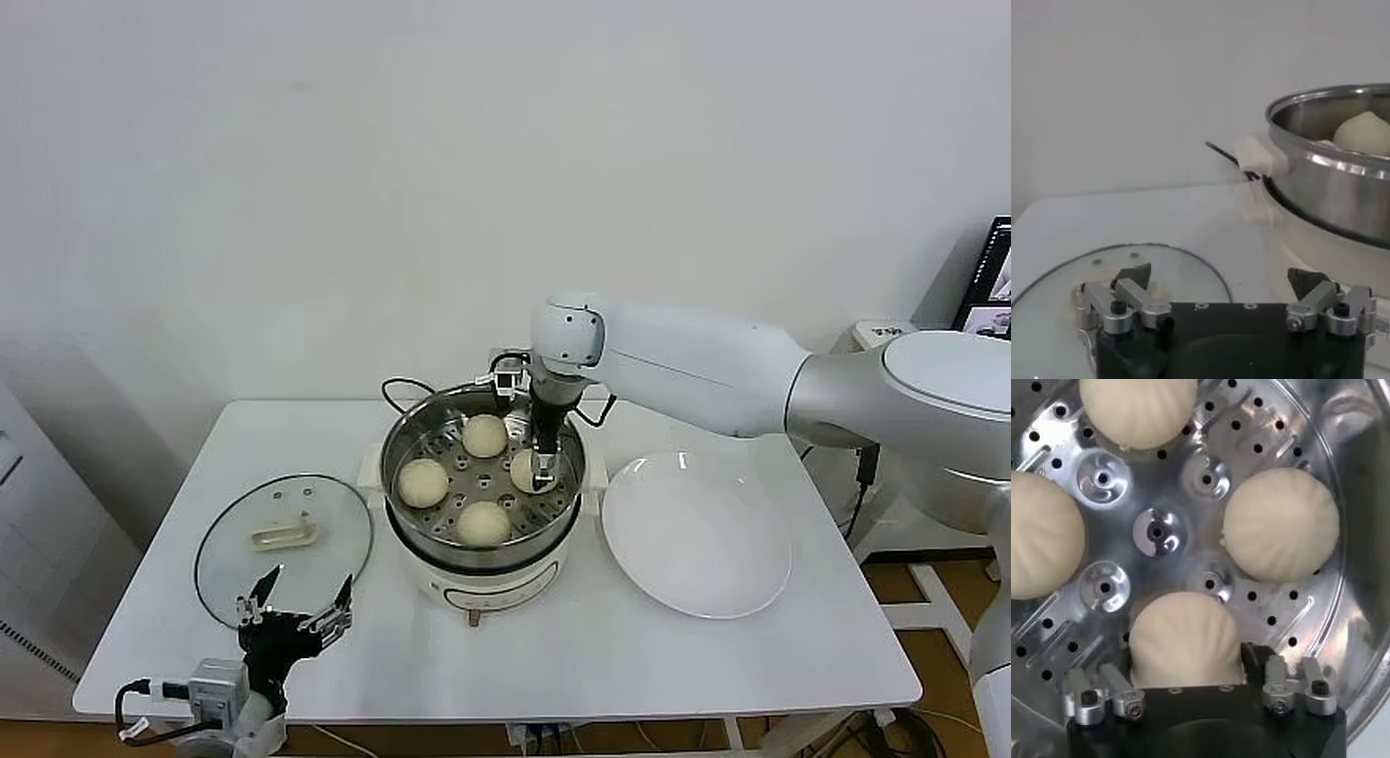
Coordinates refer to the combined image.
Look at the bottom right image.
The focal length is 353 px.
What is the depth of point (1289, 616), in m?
0.24
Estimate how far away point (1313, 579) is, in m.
0.24
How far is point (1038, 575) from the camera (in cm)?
19.9
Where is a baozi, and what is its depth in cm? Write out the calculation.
Location: (1183, 633)
Edges: (1128, 642), (1238, 636)
Span in the image = sqrt((1238 - 1128)**2 + (642 - 636)**2) = 110 px
Actual span ~ 7.2 cm
Depth = focal length * actual span / span in the image = 353 * 7.2 / 110 = 23.1 cm
